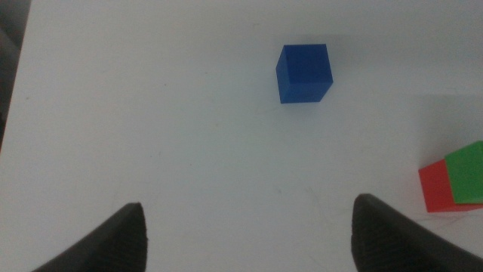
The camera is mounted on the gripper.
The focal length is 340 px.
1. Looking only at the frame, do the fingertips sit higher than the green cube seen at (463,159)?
No.
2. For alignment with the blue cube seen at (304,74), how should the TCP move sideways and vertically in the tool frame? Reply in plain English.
6.7 centimeters to the right and 0.0 centimeters up in the end effector's frame.
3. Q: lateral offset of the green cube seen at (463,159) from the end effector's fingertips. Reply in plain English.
20.4 centimeters to the right, roughly.
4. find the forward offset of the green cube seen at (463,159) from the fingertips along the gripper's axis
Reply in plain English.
Roughly 19.1 centimeters ahead of the tips.
